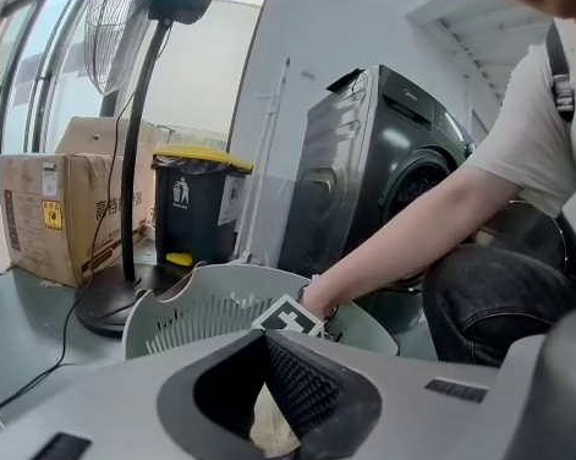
- the yellow-lidded bin at x=191, y=201 distance from lens (mm): 686
- the basket at x=191, y=316 ↔ the dark washing machine at x=374, y=196 distance (mm): 494
- camera depth of the basket at x=191, y=316 (mm): 290
- closer: the dark washing machine at x=374, y=196 or the spot at x=168, y=224: dark washing machine at x=374, y=196
- camera proximity the spot at x=225, y=269 vs the spot at x=276, y=74: spot at x=225, y=269
- d(the yellow-lidded bin at x=191, y=201, the spot at x=225, y=269) (mm): 487
- distance from the spot at x=279, y=180 to the spot at x=276, y=74 (mm): 689
- measured depth of the spot at x=280, y=94 (mm): 619
